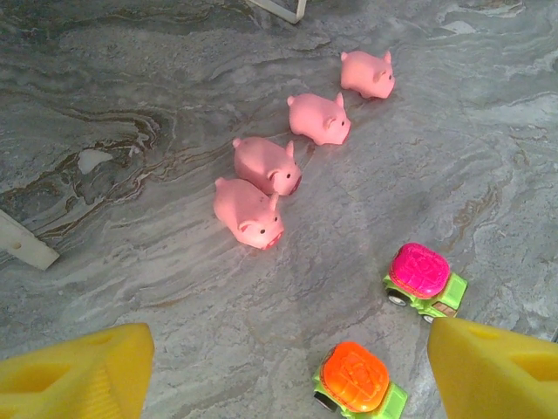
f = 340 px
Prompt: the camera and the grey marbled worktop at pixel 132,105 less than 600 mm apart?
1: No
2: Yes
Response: 2: Yes

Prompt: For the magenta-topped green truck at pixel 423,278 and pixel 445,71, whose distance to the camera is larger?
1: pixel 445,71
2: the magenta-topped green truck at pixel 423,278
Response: 1: pixel 445,71

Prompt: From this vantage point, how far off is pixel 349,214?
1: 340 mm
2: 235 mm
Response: 2: 235 mm

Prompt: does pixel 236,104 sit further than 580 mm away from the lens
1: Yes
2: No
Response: 2: No

